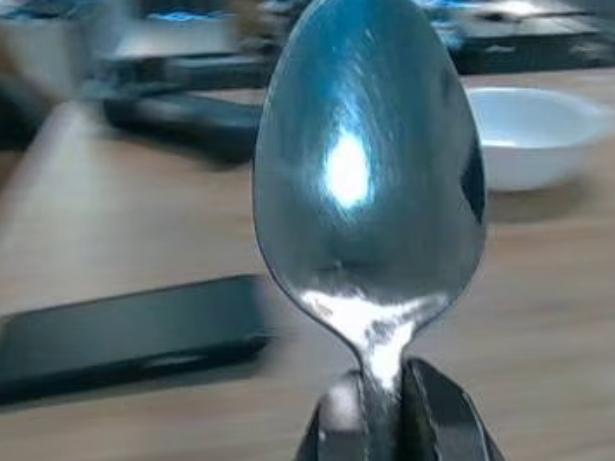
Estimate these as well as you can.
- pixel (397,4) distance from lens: 128 millimeters
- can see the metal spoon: Yes
